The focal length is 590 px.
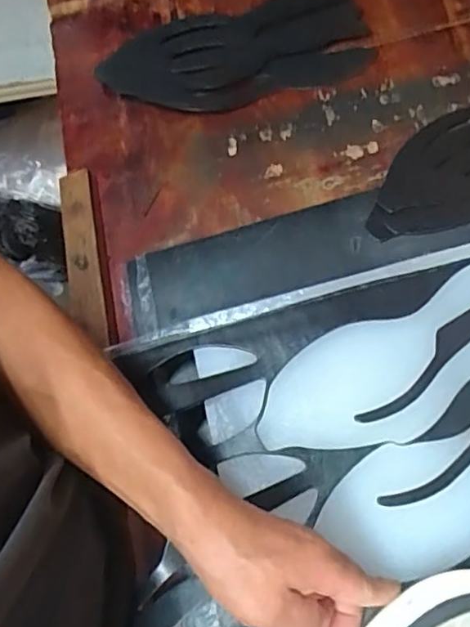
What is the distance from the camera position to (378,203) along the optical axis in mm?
572

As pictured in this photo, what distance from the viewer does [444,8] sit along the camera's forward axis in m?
0.634

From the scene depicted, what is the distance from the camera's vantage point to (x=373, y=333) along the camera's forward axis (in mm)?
508

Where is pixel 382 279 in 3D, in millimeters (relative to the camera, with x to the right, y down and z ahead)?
(134, -31, 517)

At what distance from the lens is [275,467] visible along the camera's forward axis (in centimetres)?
48.3

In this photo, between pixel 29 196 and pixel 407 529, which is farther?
pixel 29 196

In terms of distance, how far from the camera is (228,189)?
61.5 centimetres

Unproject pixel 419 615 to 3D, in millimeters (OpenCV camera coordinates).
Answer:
(132, 212, 410)

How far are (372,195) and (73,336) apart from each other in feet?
1.092

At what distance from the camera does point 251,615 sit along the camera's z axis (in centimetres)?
36.6

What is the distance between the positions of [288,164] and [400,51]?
0.184 metres

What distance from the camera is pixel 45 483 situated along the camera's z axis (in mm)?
358

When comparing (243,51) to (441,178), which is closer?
(441,178)

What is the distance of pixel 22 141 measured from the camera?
1276mm

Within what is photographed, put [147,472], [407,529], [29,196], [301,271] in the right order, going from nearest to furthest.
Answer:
[147,472]
[407,529]
[301,271]
[29,196]

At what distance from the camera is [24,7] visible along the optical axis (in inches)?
40.46

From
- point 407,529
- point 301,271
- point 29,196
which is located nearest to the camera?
point 407,529

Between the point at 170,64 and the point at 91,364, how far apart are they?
409mm

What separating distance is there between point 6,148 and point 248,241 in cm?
87.9

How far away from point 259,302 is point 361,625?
0.882 ft

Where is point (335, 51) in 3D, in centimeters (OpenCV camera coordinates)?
(11.4, -29.3, 64.4)

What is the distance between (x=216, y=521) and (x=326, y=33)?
1.747 ft
